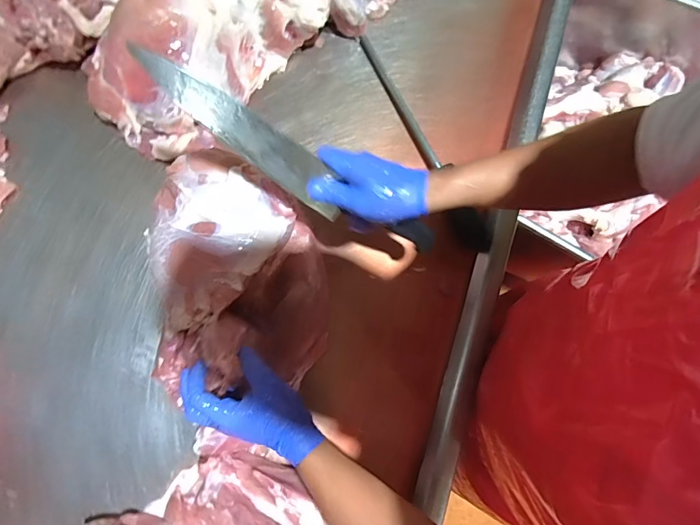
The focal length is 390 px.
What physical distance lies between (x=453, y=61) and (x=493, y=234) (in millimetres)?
310

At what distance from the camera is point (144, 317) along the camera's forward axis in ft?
1.750

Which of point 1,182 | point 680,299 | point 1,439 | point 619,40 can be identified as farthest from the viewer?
point 619,40

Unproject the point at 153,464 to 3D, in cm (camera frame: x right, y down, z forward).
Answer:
(-24.6, 25.3, 49.4)

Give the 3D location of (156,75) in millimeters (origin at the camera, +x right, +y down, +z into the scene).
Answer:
(-177, -171, 359)

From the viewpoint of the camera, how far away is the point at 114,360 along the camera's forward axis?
517 millimetres

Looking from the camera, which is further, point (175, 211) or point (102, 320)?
point (102, 320)

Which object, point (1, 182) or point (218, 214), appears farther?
point (1, 182)

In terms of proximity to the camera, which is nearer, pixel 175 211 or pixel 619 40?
pixel 175 211

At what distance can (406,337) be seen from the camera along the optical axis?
1.833 feet

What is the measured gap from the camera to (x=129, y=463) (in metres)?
0.495

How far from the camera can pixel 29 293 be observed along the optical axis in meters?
0.540

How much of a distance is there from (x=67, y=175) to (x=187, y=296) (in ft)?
0.971

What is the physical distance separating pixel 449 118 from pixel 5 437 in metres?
0.749

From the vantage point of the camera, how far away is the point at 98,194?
56.8cm

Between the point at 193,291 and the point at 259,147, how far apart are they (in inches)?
7.33

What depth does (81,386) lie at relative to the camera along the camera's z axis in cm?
50.8

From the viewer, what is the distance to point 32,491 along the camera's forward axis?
483 mm

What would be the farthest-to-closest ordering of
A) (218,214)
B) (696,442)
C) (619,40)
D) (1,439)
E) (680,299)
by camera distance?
(619,40) > (1,439) > (218,214) > (680,299) > (696,442)

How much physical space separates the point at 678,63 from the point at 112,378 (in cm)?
136.6

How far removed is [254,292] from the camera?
50.2 centimetres

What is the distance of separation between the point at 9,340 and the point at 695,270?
2.349 ft

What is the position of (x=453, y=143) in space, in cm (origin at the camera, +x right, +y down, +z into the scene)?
(16.2, -18.7, 61.7)
